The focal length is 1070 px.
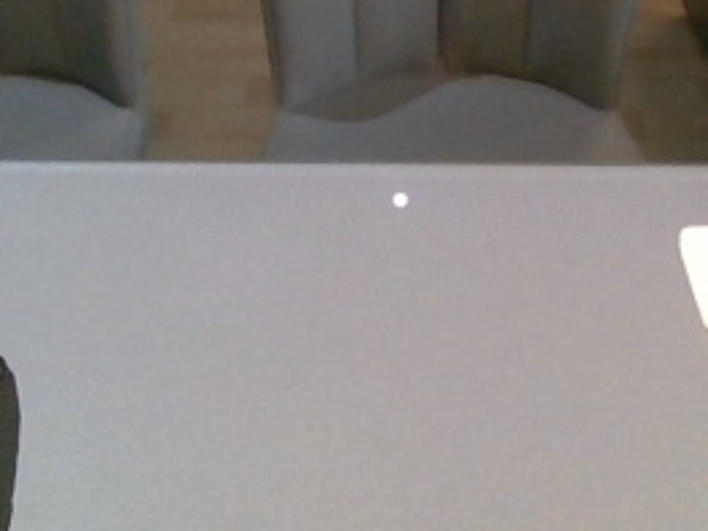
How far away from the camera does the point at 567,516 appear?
538mm

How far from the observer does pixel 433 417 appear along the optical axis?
59.3cm

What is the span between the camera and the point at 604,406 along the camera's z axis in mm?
597

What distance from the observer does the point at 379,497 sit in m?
0.549

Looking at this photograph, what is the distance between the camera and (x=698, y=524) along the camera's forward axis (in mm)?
532

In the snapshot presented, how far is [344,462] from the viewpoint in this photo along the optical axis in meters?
0.569

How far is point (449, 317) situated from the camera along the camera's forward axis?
2.157 feet

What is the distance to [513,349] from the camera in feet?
2.076
